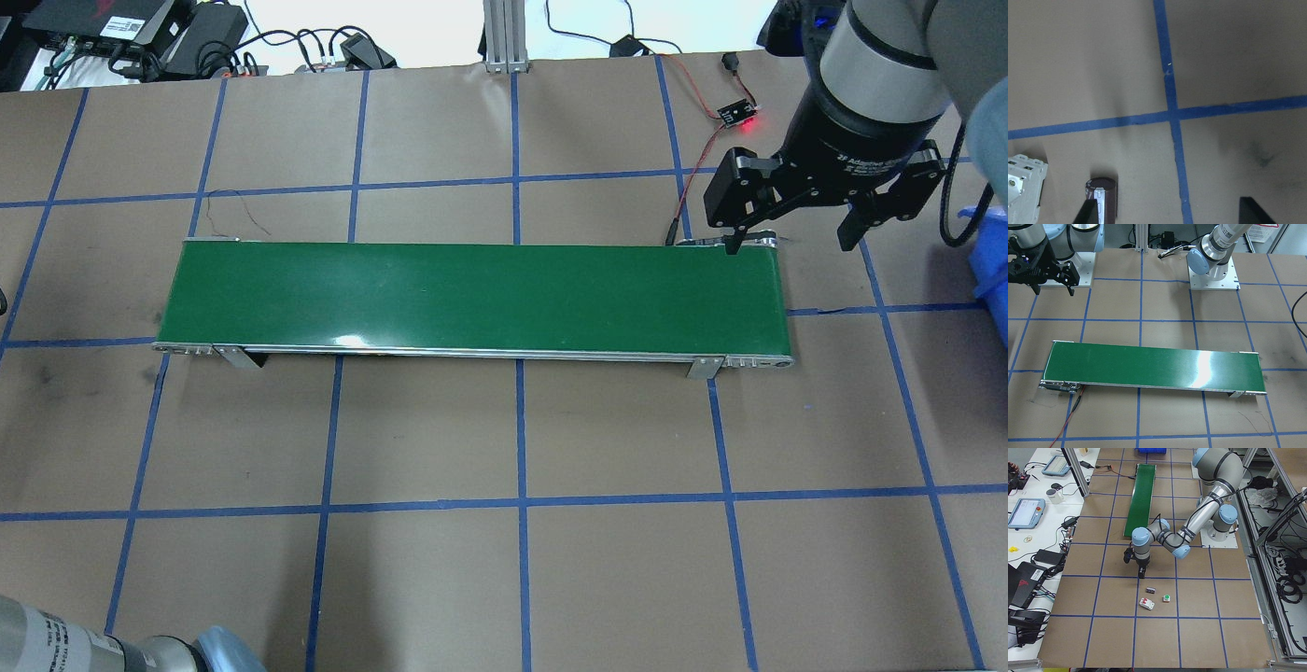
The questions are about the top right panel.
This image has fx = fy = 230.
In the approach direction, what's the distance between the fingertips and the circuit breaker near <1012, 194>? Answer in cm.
Roughly 4.6 cm ahead of the tips.

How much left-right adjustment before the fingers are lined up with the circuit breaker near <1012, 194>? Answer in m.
From here, 0.135 m left.

